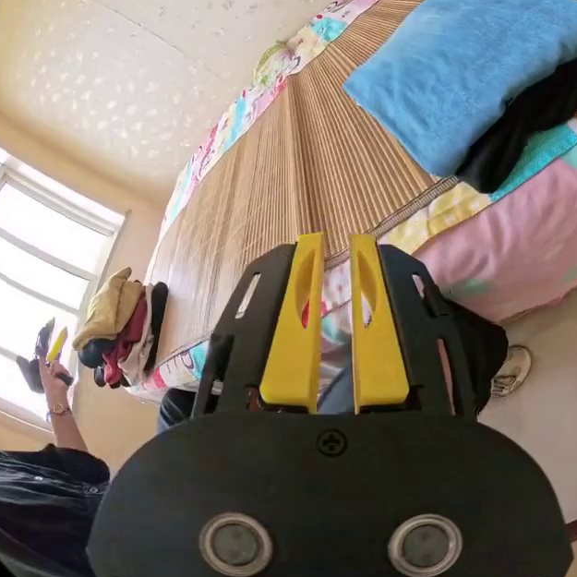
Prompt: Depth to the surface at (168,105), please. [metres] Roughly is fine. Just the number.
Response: 1.5

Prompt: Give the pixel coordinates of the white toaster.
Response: Not visible.

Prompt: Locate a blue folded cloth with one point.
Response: (480,59)

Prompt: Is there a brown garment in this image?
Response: Yes.

